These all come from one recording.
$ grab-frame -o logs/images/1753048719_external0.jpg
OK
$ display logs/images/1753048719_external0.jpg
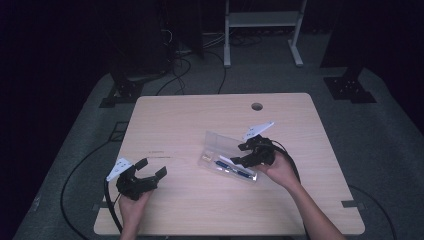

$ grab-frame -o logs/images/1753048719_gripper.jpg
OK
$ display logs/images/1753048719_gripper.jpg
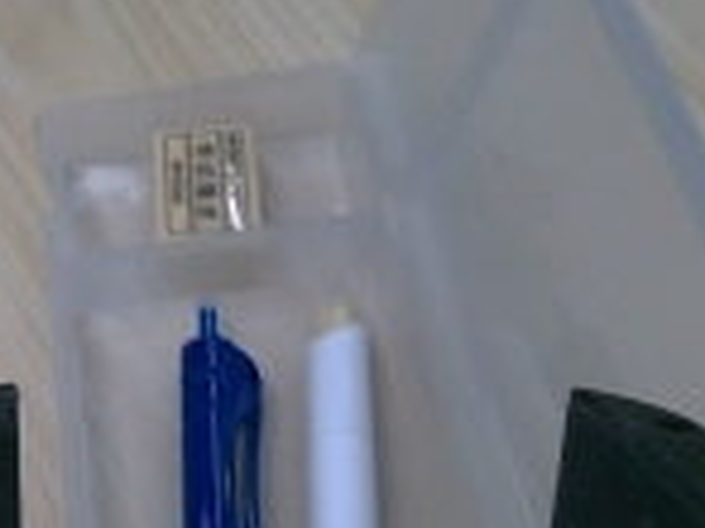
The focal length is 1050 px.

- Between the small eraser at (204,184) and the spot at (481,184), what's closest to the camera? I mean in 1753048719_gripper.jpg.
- the spot at (481,184)
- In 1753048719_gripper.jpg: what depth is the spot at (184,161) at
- 23.3 centimetres
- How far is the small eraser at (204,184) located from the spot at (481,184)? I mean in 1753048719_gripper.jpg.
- 6.6 centimetres
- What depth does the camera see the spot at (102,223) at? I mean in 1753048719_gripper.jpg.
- 23.5 centimetres
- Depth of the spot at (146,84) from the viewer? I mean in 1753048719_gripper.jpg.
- 26.2 centimetres
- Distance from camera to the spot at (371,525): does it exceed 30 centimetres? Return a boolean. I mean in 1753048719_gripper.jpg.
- false
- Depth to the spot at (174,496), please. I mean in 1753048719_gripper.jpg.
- 19.8 centimetres
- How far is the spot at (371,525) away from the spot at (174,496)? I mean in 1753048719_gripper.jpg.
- 4.0 centimetres
